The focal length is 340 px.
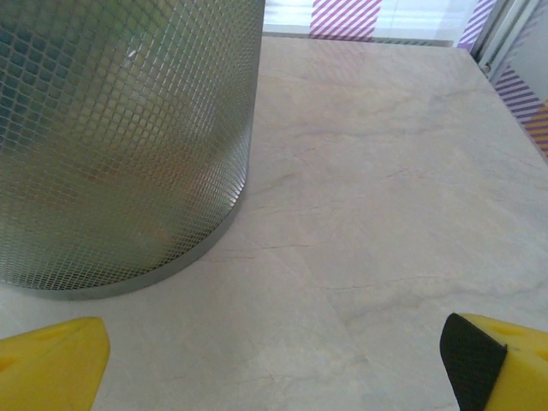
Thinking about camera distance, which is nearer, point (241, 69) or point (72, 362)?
point (72, 362)

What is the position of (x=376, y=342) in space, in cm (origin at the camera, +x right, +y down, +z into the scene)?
(6.4, 8.2, 20.1)

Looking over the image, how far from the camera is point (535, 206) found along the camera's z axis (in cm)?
27.7

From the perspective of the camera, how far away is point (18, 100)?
0.092 m

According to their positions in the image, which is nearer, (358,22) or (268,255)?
(268,255)

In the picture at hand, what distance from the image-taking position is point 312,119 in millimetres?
333

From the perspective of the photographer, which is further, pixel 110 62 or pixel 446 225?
pixel 446 225

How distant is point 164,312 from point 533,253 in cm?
26.6

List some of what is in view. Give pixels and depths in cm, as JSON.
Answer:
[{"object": "bin", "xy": [121, 137], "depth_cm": 11.8}]

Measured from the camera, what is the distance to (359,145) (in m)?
0.311

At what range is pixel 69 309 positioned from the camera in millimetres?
203

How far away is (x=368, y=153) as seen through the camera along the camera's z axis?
1.005ft

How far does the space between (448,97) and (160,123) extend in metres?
0.355

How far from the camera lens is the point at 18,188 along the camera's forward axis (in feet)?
0.376

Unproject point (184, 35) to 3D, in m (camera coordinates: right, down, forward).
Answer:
(-0.029, -0.059, 0.115)

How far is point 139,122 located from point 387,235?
0.195m

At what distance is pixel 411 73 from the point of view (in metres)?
0.399
